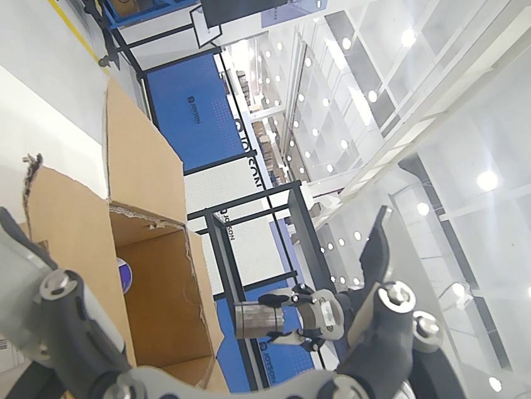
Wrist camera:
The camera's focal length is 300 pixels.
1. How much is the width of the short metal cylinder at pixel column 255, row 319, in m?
Looks like 0.047 m.
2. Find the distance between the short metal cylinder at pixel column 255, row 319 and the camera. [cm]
Depth: 43.0 cm.
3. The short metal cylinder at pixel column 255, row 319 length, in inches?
Estimated 2.8 in.
